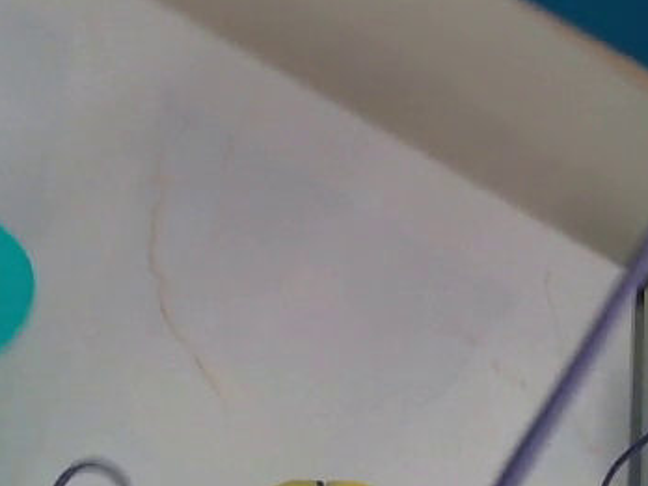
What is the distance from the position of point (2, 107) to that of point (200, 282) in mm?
166

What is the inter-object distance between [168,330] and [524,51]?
38.8 cm

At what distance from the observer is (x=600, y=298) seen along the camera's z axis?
53.6 centimetres

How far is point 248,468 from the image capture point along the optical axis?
0.322m

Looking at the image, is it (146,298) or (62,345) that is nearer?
(62,345)

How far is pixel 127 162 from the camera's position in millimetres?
440

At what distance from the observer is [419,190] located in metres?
0.546

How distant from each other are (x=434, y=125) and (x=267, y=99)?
16.9 centimetres

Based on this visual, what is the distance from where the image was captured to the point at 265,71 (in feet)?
1.932

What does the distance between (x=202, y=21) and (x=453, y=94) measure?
0.792 ft

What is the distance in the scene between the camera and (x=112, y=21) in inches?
21.71

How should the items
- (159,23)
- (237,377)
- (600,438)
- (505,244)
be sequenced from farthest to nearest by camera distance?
(159,23) → (505,244) → (600,438) → (237,377)

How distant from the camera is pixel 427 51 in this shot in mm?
620

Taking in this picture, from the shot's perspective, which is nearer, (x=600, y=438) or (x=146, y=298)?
(x=146, y=298)

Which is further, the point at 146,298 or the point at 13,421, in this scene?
the point at 146,298

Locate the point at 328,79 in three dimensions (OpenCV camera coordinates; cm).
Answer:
(0.4, -14.8, 66.3)

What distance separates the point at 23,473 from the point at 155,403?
6.5cm

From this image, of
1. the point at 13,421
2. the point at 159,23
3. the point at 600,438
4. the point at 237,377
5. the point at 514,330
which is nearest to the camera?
the point at 13,421

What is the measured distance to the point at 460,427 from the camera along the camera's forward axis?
39.0cm

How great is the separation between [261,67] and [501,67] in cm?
19.7

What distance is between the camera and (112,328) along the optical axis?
34.8cm

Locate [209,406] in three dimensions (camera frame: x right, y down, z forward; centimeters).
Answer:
(-5.3, 7.6, 33.7)

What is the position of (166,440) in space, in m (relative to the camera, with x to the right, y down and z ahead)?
(-0.068, 0.086, 0.316)
